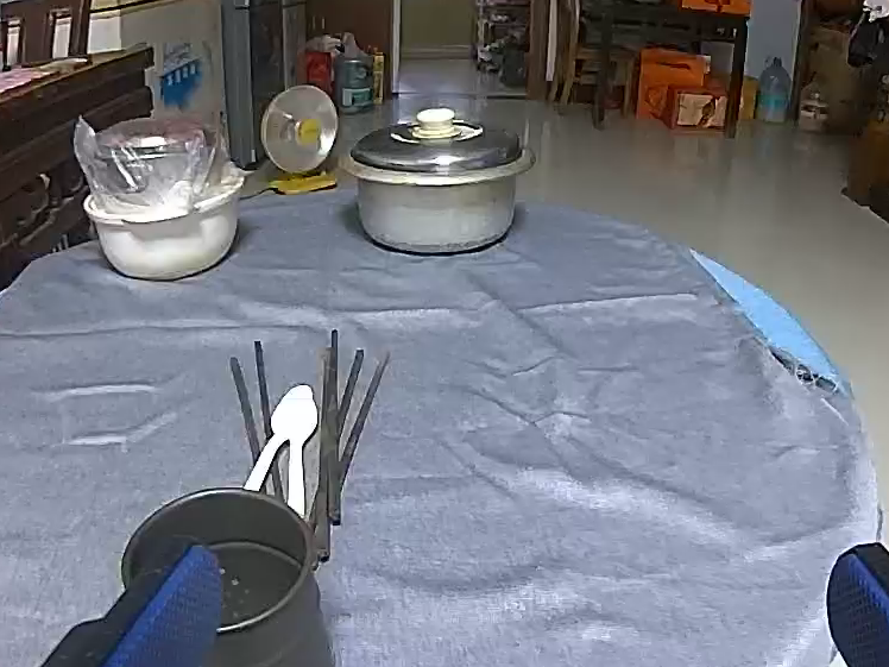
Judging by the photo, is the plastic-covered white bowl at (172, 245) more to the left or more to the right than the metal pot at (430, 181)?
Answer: Left
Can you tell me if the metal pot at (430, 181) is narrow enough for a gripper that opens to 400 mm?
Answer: Yes
